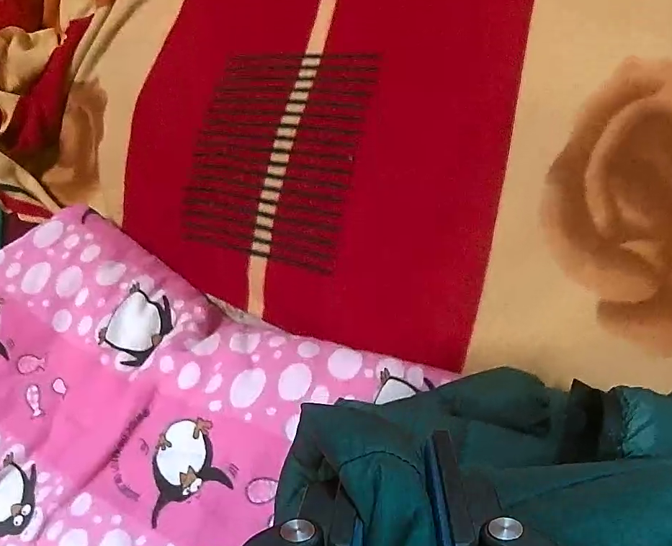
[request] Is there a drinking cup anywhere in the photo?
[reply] No, there isn't.
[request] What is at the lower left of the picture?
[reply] It is a pink fabric, like a blanket, printed with penguins and white spots.
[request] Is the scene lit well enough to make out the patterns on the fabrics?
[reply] Yes, it's lit well enough.
[request] Camera-to-pink penguin-print quilt at (x=63, y=447) range? Give it in cm. Round it.
[reply] 20 centimetres
[request] need distance the surface at (x=474, y=304) to the pink penguin-print quilt at (x=63, y=447)
Give it in cm. Round it.
[reply] 24 centimetres
